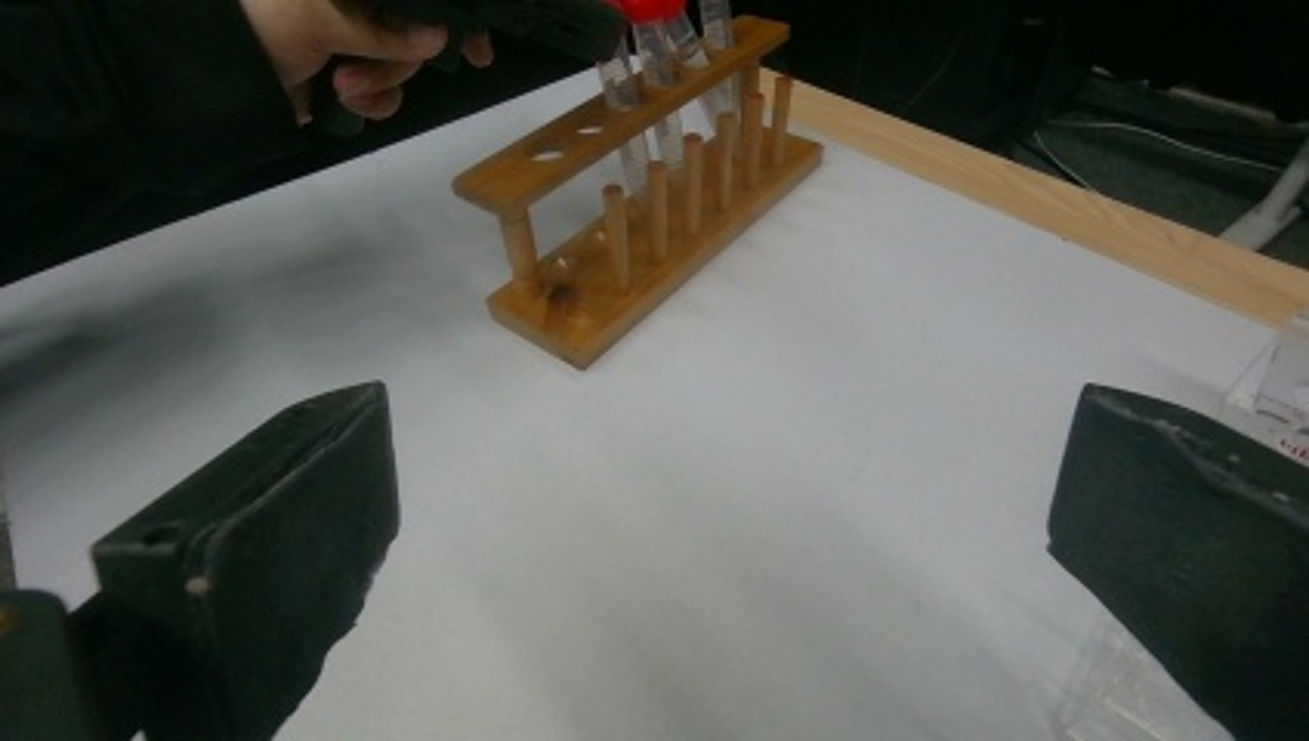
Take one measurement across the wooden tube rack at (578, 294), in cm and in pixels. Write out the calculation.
Actual size: about 10.2 cm
Edges: (598, 98), (696, 269)
Apparent size = sqrt((696 - 598)^2 + (269 - 98)^2) = 197 px
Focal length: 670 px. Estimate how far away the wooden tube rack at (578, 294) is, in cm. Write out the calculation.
Depth = focal length * actual size / apparent size = 670 * 10.2 / 197 = 34.7 cm
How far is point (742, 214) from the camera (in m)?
0.39
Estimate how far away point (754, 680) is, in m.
0.22
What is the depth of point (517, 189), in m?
0.29
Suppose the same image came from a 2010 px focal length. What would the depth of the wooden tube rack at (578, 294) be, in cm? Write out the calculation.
Depth = focal length * actual size / apparent size = 2010 * 10.2 / 197 = 104.1 cm
